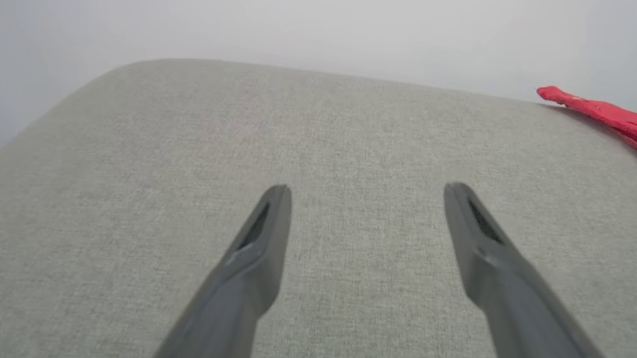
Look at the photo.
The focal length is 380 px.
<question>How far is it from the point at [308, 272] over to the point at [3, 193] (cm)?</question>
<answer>22.9 centimetres.</answer>
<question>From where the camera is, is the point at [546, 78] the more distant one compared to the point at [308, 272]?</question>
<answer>Yes.</answer>
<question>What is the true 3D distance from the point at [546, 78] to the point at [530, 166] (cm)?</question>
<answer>33.1 centimetres.</answer>
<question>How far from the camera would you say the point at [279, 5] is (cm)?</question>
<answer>53.7 centimetres.</answer>
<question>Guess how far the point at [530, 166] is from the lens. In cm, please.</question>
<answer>31.5 centimetres.</answer>
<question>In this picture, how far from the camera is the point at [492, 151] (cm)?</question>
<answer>33.2 centimetres.</answer>
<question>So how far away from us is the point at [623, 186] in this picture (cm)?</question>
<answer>30.0 centimetres.</answer>
